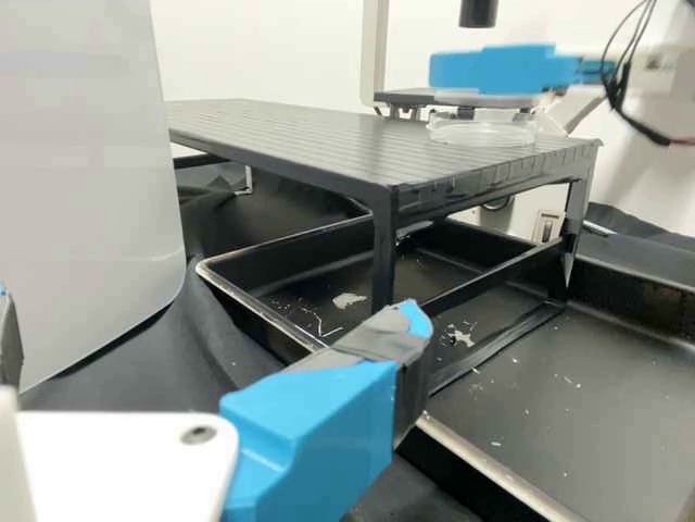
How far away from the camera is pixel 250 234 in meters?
0.612

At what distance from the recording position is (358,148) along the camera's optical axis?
1.137ft

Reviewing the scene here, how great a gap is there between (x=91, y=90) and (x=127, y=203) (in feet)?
0.261

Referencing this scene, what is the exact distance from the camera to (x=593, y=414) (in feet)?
1.025

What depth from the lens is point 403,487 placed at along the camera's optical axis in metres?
0.255

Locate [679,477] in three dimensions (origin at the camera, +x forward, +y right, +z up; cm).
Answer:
(26.7, 18.1, -11.6)

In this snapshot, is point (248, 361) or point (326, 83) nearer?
point (248, 361)

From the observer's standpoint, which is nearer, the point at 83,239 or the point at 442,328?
the point at 83,239

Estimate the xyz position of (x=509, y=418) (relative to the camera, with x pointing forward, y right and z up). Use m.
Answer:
(0.307, 0.103, -0.097)

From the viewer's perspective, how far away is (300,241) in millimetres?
475

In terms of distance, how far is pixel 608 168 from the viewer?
0.691 metres

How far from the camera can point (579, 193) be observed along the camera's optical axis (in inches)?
15.77

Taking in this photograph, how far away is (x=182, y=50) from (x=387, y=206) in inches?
39.96

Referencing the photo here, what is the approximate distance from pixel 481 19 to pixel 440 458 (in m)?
0.522

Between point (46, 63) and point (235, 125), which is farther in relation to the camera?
point (235, 125)

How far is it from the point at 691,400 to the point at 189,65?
3.584 feet

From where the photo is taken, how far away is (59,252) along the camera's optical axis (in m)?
0.318
